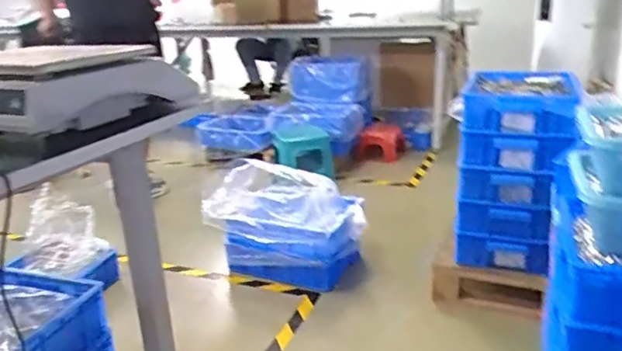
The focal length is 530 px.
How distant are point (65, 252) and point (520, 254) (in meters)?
1.472

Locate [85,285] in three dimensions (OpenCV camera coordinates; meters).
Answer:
(-0.437, 0.213, 1.034)

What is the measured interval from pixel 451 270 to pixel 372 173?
102.9 cm

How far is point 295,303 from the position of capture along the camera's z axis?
5.478ft

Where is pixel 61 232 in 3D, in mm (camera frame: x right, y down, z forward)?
(-889, 203, 1902)

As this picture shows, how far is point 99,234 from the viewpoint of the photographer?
188.9 centimetres

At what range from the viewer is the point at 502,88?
5.253 ft

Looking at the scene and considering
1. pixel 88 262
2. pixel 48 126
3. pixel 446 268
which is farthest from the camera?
pixel 88 262

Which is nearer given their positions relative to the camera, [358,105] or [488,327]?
[488,327]

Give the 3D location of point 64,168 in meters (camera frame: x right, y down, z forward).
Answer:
(-0.312, -0.008, 0.676)

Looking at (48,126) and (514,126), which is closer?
(48,126)

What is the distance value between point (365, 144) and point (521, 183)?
1384 millimetres

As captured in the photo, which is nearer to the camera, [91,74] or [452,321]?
[91,74]

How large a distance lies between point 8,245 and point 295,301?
4.190 feet

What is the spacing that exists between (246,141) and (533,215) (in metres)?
1.720

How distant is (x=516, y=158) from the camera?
1.472 m

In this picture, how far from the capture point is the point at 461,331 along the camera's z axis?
5.073 feet

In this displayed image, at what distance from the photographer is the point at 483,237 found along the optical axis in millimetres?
1587

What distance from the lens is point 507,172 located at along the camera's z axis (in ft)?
4.869

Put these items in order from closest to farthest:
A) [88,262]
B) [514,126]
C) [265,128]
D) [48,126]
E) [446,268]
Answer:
[48,126] → [514,126] → [446,268] → [88,262] → [265,128]

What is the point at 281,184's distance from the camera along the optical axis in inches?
78.83

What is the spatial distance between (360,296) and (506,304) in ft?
1.445

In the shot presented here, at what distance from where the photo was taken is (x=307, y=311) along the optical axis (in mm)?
1626
